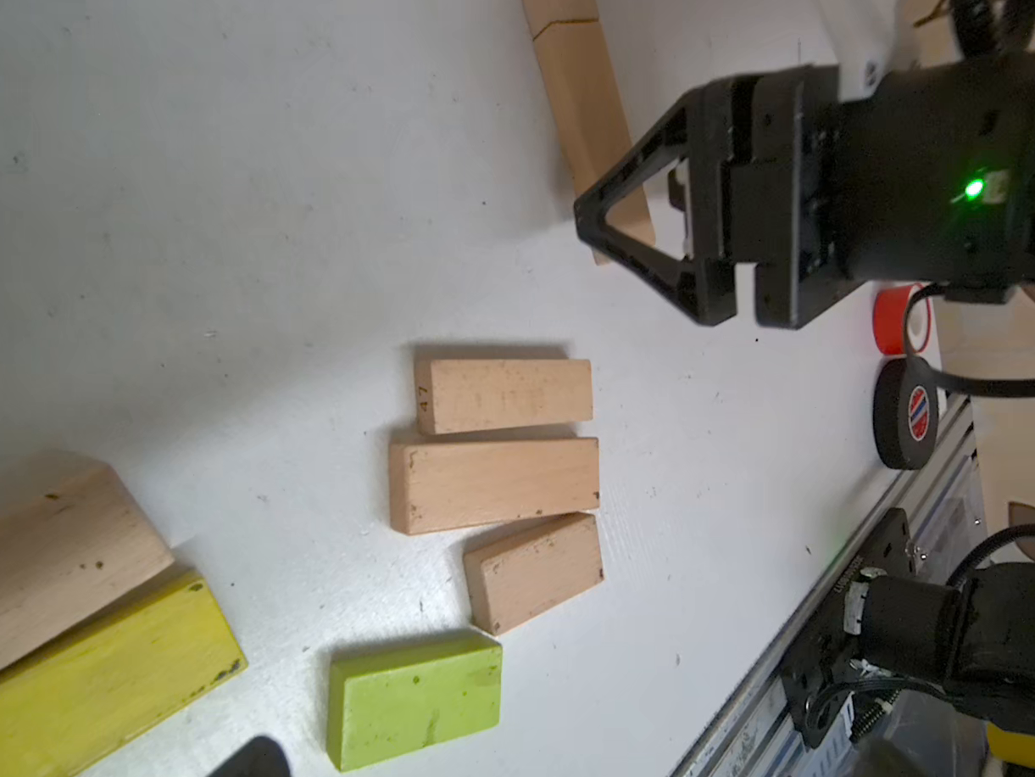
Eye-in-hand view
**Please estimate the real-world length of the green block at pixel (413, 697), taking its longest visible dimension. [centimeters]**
6.0 centimeters.

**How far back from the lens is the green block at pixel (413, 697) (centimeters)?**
19.3 centimeters.

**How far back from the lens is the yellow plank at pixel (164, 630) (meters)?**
0.150 meters.

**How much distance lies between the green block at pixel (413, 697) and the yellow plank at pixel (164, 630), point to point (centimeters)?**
7.7 centimeters.

